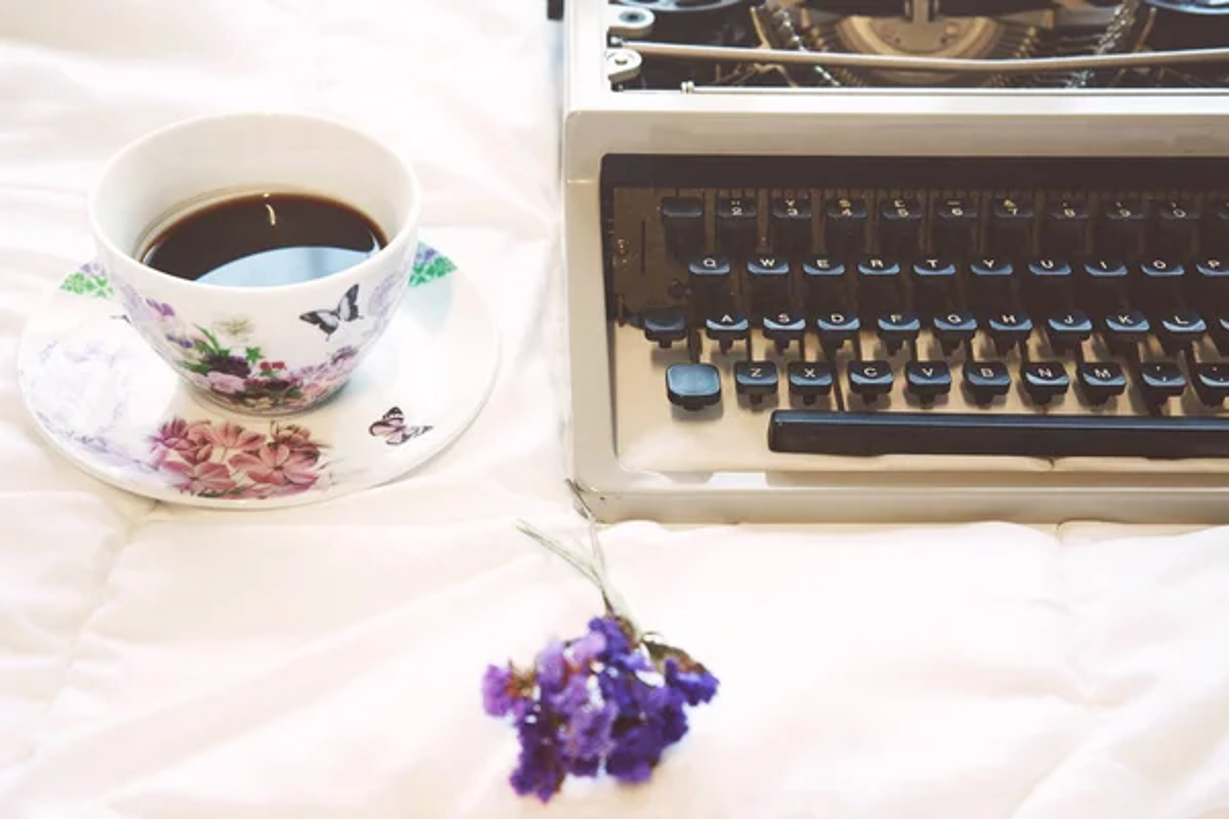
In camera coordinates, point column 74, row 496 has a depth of 0.60m.
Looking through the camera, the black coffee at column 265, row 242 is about 0.62m away.
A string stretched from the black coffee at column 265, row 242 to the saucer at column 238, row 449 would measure 0.07m.
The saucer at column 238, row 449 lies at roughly 0.60m from the camera.
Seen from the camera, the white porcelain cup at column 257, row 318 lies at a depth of 0.57m.
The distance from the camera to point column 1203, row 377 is 0.63m.
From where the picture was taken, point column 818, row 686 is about 0.56m away.
